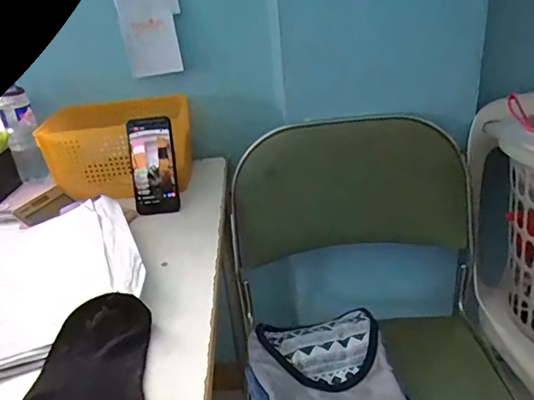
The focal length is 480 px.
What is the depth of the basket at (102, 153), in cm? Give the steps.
Edge pixels: (35, 141), (190, 125)
Physical span across the view ≈ 30.0 cm
Apparent span = √((190 - 35)² + (141 - 125)²) = 156 px
Distance = focal length × physical span / apparent span = 480 × 30.0 / 156 = 92.3 cm
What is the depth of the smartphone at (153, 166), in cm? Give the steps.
Edge pixels: (147, 117), (159, 213)
Physical span across the view ≈ 16.5 cm
Apparent span = √((159 - 147)² + (213 - 117)²) = 97 px
Distance = focal length × physical span / apparent span = 480 × 16.5 / 97 = 81.6 cm
